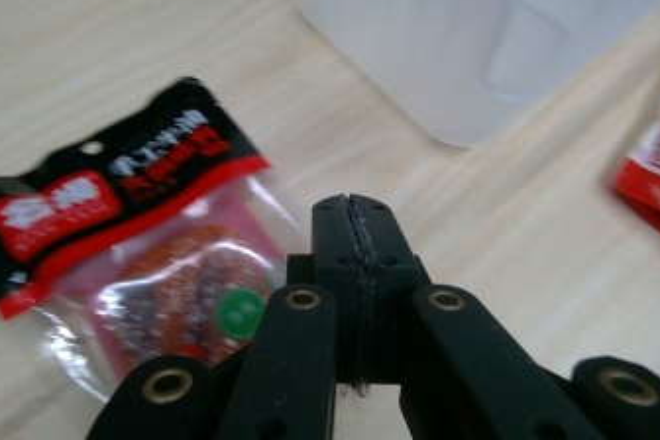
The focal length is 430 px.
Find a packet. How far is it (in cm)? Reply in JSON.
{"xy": [128, 242], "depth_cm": 17.1}
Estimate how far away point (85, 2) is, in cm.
23.3
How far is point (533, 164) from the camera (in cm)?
20.3
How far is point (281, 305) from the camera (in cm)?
6.9
